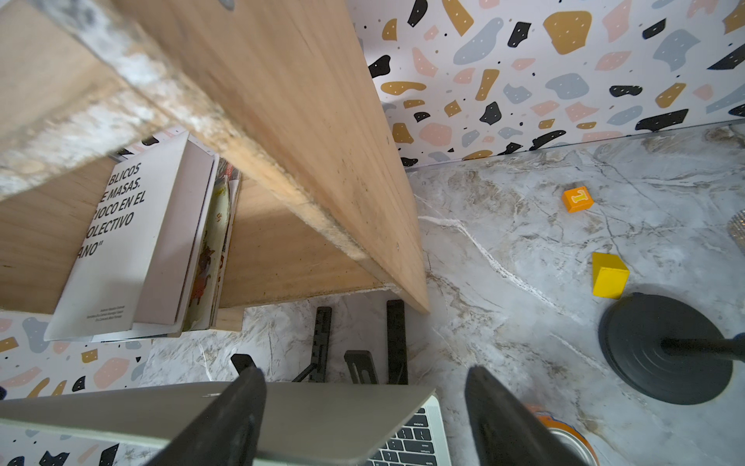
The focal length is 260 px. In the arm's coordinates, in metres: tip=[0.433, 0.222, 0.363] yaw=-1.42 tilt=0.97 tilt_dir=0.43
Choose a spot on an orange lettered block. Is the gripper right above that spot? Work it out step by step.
Orange lettered block: pixel (578, 201)
Going straight down, the gripper lands at: (455, 371)
Gap right in the picture ≈ 0.209 m
Gap up in the picture ≈ 0.215 m
Picture right, in the arm's axes = (cos(yaw), sin(yaw)) = (cos(-1.42), sin(-1.42)) = (0.150, -0.989)
Picture up, in the arm's axes = (-sin(yaw), cos(yaw)) = (0.989, 0.150)
Move = gap right × picture right + gap up × picture up = 0.209 × (0.150, -0.989) + 0.215 × (0.989, 0.150) = (0.244, -0.174) m
New position = tip + move = (0.433, 0.222) + (0.244, -0.174) = (0.677, 0.048) m
Distance to move = √(0.244² + (-0.174)²) = 0.300 m
Lined up (within 0.02 m)? 0.300 ≥ 0.02, so no
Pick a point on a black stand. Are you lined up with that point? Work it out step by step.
Black stand: pixel (668, 352)
Going straight down, the gripper lands at: (455, 371)
Gap right in the picture ≈ 0.237 m
Gap up in the picture ≈ 0.022 m
Picture right, in the arm's axes = (cos(yaw), sin(yaw)) = (cos(-1.42), sin(-1.42)) = (0.150, -0.989)
Picture up, in the arm's axes = (-sin(yaw), cos(yaw)) = (0.989, 0.150)
Move = gap right × picture right + gap up × picture up = 0.237 × (0.150, -0.989) + 0.022 × (0.989, 0.150) = (0.057, -0.231) m
New position = tip + move = (0.433, 0.222) + (0.057, -0.231) = (0.490, -0.009) m
Distance to move = √(0.057² + (-0.231)²) = 0.238 m
Lined up (within 0.02 m)? 0.238 ≥ 0.02, so no
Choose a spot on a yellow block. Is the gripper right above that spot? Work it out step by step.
Yellow block: pixel (609, 267)
Going straight down, the gripper lands at: (455, 371)
Gap right in the picture ≈ 0.212 m
Gap up in the picture ≈ 0.115 m
Picture right, in the arm's axes = (cos(yaw), sin(yaw)) = (cos(-1.42), sin(-1.42)) = (0.150, -0.989)
Picture up, in the arm's axes = (-sin(yaw), cos(yaw)) = (0.989, 0.150)
Move = gap right × picture right + gap up × picture up = 0.212 × (0.150, -0.989) + 0.115 × (0.989, 0.150) = (0.146, -0.192) m
New position = tip + move = (0.433, 0.222) + (0.146, -0.192) = (0.579, 0.030) m
Distance to move = √(0.146² + (-0.192)²) = 0.241 m
Lined up (within 0.02 m)? 0.241 ≥ 0.02, so no
